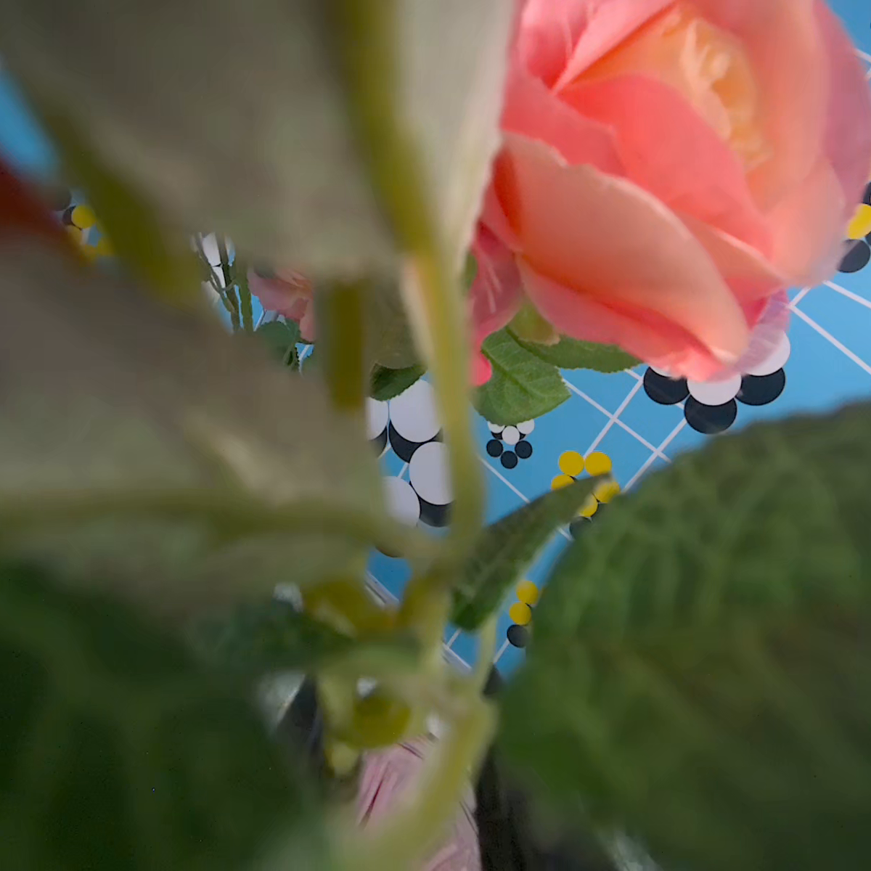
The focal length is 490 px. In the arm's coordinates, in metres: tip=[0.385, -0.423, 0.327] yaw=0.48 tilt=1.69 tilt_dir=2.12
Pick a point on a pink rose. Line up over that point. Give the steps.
Pink rose: pixel (676, 190)
Where the gripper would land: (393, 684)
Error right in the image ≈ -0.007 m (as if seen from straight overhead; perspective puts the point's pixel right of the landing spot)
Error up in the image ≈ -0.001 m
Image right, in the arm's axes = (cos(yaw), sin(yaw)) = (cos(0.48), sin(0.48)) = (0.887, 0.462)
Image up, in the arm's axes = (-sin(yaw), cos(yaw)) = (-0.462, 0.887)
Move = error right · image right + error up · image up = -0.007 · (0.887, 0.462) + (-0.001) · (-0.462, 0.887) = (-0.006, -0.004) m
New position = tip + move = (0.385, -0.423) + (-0.006, -0.004) = (0.379, -0.427) m
Distance to move = √((-0.006)² + (-0.004)²) = 0.007 m
Lined up already (within 0.02 m)? 0.007 < 0.02, so yes
